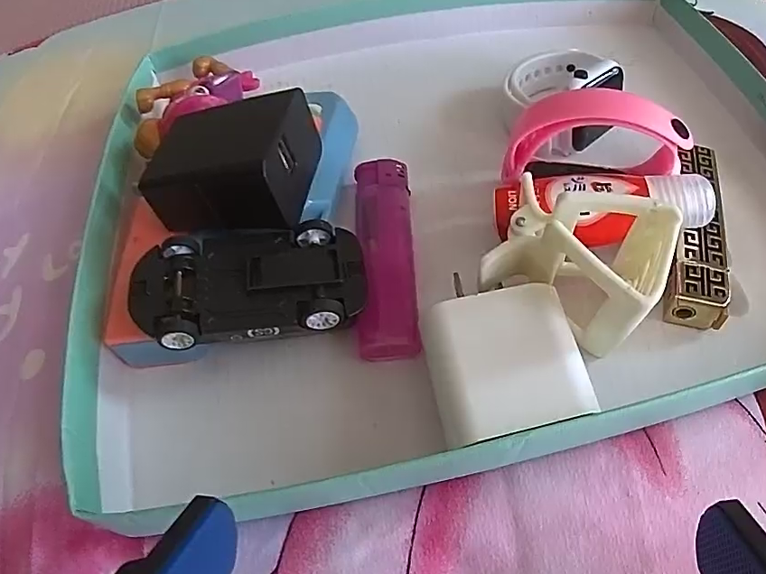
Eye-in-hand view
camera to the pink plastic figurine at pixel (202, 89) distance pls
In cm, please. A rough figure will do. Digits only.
19

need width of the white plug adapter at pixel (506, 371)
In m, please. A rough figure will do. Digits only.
0.04

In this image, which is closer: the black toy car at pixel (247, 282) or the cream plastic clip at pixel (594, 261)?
cream plastic clip

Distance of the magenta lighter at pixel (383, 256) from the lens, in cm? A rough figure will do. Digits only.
18

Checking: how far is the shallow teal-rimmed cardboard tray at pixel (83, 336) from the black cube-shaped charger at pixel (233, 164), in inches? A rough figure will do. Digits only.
3

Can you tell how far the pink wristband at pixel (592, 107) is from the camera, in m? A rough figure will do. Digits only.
0.16

